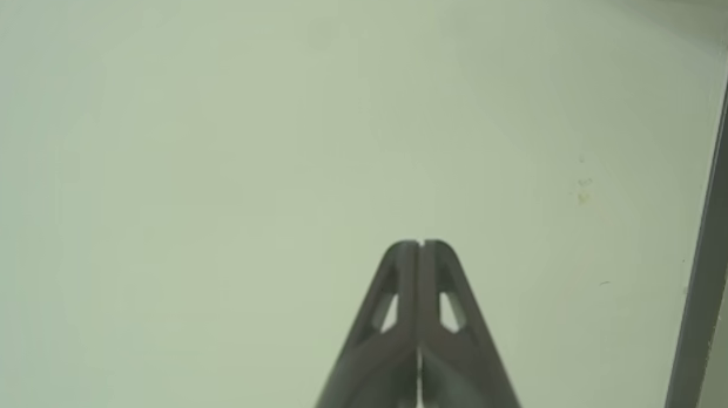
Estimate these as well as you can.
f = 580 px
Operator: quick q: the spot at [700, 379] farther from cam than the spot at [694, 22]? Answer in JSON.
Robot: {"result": true}
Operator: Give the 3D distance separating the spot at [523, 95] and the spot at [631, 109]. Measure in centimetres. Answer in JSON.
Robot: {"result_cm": 13}
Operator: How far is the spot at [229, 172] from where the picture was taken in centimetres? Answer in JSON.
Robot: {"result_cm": 62}
